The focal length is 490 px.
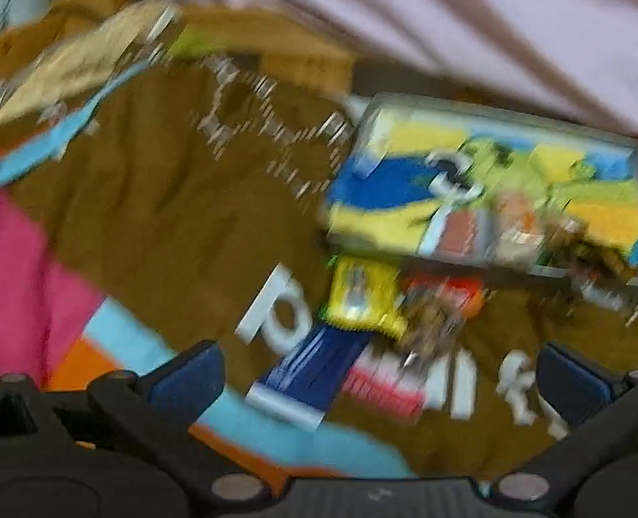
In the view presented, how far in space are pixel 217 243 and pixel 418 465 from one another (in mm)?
199

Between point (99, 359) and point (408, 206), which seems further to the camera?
point (408, 206)

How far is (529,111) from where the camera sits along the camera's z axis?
580 mm

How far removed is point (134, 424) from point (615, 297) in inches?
14.22

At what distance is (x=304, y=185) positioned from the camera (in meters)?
0.463

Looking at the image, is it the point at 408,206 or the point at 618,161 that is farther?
the point at 618,161

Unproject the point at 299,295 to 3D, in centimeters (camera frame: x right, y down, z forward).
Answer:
(-1.4, 2.6, 35.1)

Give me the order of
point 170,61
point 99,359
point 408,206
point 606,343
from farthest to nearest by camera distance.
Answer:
point 408,206
point 170,61
point 606,343
point 99,359

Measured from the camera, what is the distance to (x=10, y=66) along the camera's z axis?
44.2 cm

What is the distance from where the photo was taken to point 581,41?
1.686 ft

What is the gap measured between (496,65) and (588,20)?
156mm

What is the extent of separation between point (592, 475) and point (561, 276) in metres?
0.357

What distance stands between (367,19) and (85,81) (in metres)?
0.329

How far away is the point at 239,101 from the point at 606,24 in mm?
488

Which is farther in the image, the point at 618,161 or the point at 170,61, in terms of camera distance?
the point at 618,161

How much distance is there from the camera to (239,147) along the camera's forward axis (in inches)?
17.67

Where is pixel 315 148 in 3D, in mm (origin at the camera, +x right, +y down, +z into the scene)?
(-5, -115, 500)

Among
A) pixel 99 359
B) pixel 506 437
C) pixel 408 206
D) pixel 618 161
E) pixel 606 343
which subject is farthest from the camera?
pixel 618 161

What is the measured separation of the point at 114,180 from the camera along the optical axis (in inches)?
13.07

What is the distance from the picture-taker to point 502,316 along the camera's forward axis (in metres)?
0.387

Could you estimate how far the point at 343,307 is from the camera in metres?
0.337

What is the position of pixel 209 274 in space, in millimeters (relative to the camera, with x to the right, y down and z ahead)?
(-73, 11, 318)

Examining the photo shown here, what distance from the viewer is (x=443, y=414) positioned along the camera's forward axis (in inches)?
11.54
